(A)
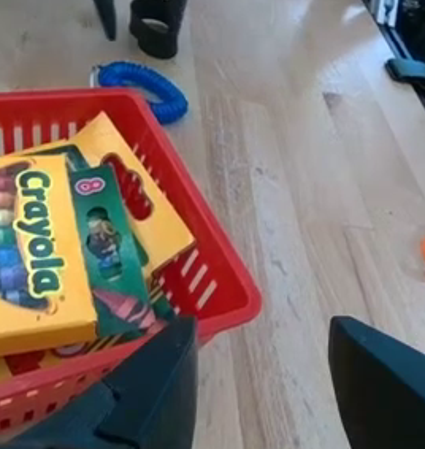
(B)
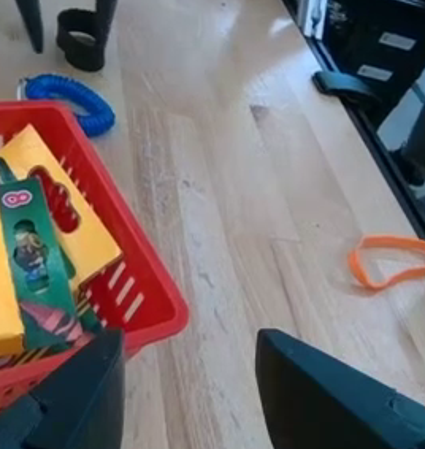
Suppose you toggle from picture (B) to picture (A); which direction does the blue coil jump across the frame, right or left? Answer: Right.
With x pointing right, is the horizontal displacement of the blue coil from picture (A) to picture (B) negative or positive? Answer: Negative.
